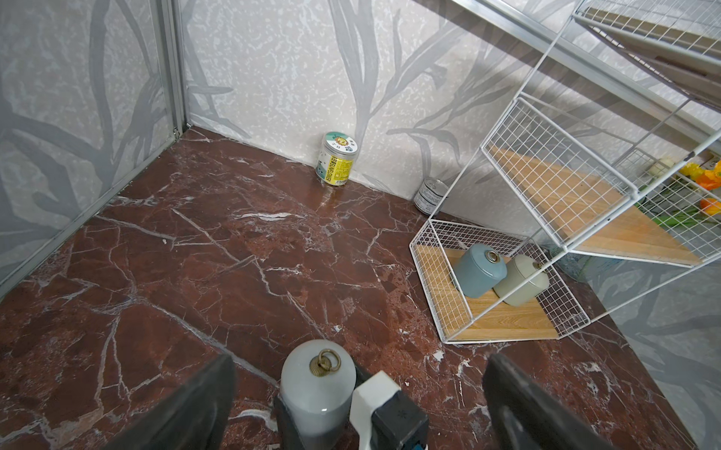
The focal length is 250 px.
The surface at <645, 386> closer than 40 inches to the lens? yes
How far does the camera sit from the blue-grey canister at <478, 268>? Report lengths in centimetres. approximately 45.5 centimetres
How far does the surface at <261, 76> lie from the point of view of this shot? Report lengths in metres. approximately 0.519 metres
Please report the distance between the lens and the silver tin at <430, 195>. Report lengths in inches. approximately 24.7 inches
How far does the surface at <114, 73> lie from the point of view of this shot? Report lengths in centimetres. approximately 39.3 centimetres
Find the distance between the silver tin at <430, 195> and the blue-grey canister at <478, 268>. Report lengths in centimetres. approximately 22.6 centimetres
